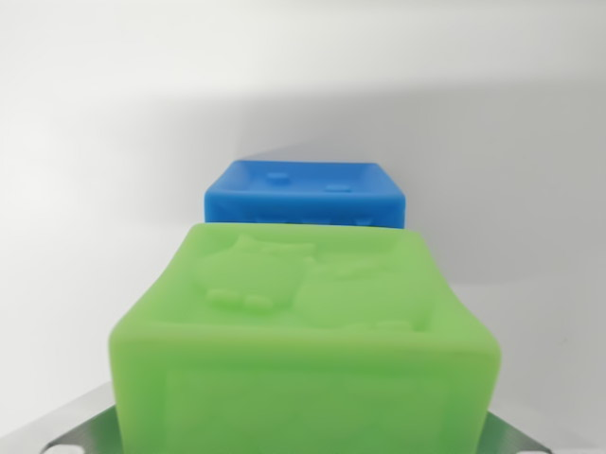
larger cube (x, y) ... x=303, y=350
the smaller cube at x=305, y=195 depth ... 0.127 m.
